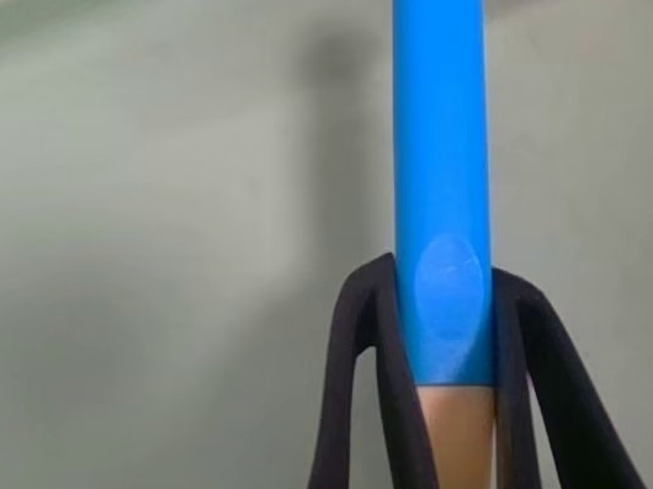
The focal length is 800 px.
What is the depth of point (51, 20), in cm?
18.0
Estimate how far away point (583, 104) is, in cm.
17.3
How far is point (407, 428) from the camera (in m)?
0.090
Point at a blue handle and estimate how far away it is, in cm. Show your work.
Position in the image: (439, 56)
Edge pixels: (395, 150), (486, 147)
Apparent span = sqrt((486 - 395)^2 + (150 - 147)^2) = 91 px
Actual span ≈ 1.3 cm
Distance = focal length * actual span / apparent span = 800 * 1.3 / 91 = 11.4 cm
